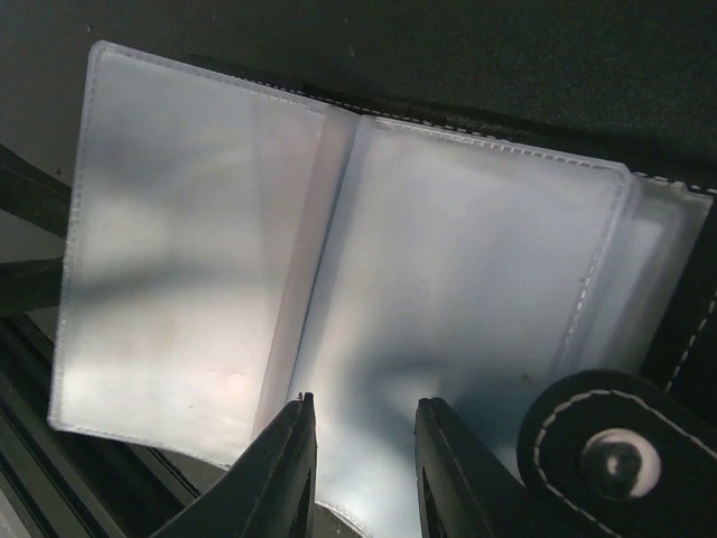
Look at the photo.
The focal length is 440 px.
### What's the depth to the spot at column 569, row 345?
I'd estimate 3.2 inches.

### Which has the lower depth value, the spot at column 189, row 272 or the spot at column 541, row 228?
It's the spot at column 541, row 228.

### How far is it from the spot at column 369, row 77 over to the spot at column 585, row 223?
Best guess: 2.5 inches.

### What's the spatial distance between the spot at column 569, row 345 and the spot at column 541, row 228?
About 0.9 inches apart.

### please estimate depth for the spot at column 196, row 197
About 4.3 inches from the camera.

